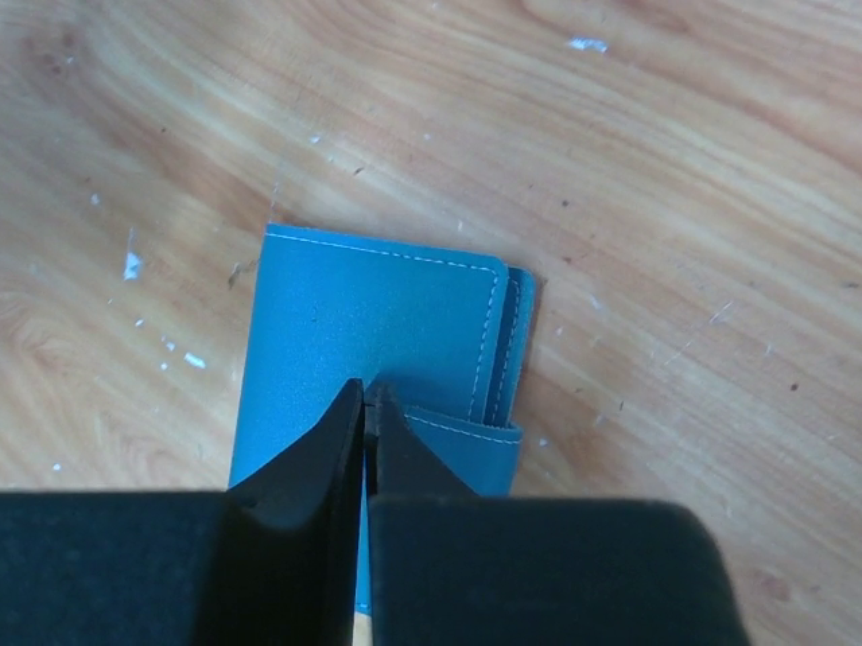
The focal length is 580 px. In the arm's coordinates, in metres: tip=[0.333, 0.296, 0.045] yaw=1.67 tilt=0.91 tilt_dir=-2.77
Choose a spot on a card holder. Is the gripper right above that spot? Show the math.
Card holder: at (388, 310)
Where the gripper would land: (400, 385)
Error right in the picture ≈ 0.002 m
Error up in the picture ≈ 0.023 m
Picture right, in the arm's axes = (cos(yaw), sin(yaw)) = (cos(1.67), sin(1.67)) = (-0.099, 0.995)
Picture up, in the arm's axes = (-sin(yaw), cos(yaw)) = (-0.995, -0.099)
Move = error right × picture right + error up × picture up = 0.002 × (-0.099, 0.995) + 0.023 × (-0.995, -0.099) = (-0.023, 0.000) m
Target = tip + move = (0.333, 0.296) + (-0.023, 0.000) = (0.310, 0.296) m
Length of the move = √((-0.023)² + 0.000²) = 0.023 m
Lined up (within 0.02 m)? 0.023 ≥ 0.02, so no
